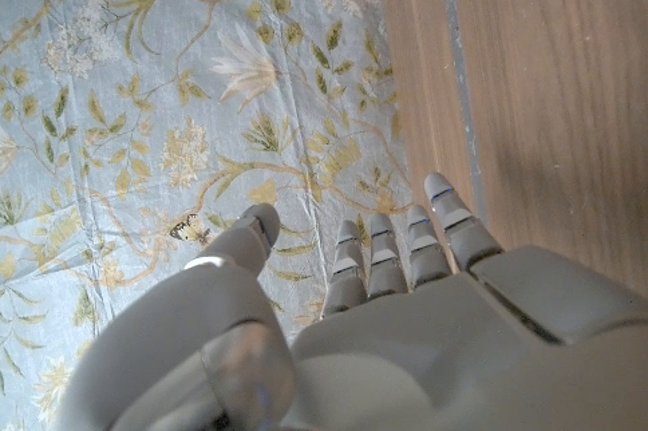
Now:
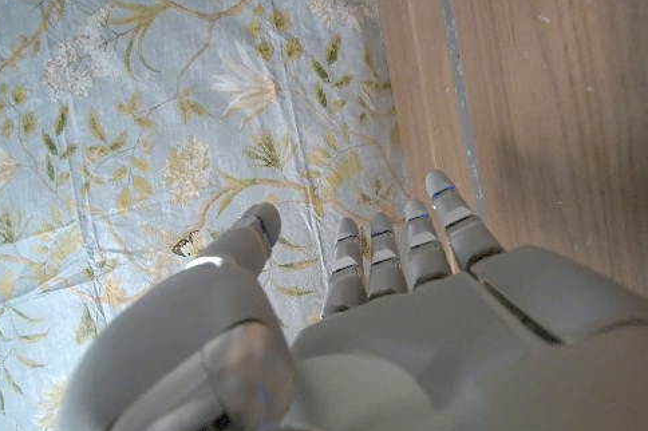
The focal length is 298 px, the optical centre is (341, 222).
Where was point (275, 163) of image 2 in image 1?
[273, 148]
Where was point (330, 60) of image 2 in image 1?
[330, 46]
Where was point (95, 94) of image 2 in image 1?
[95, 76]
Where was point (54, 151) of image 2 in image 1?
[53, 133]
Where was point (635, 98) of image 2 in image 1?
[633, 41]
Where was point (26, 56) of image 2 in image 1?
[26, 38]
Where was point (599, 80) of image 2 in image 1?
[596, 29]
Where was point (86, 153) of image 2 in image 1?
[85, 135]
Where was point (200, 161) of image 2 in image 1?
[197, 144]
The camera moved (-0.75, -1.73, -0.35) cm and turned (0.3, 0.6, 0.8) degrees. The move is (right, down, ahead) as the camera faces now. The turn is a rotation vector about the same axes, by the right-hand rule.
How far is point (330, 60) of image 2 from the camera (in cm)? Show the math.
Same point in image 1: (330, 46)
Lens distortion: small, but non-square pixels can throw off triangulation
Depth ≈ 47.9 cm
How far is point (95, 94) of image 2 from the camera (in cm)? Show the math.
Same point in image 1: (95, 76)
Lens distortion: small, but non-square pixels can throw off triangulation
Depth ≈ 46.3 cm
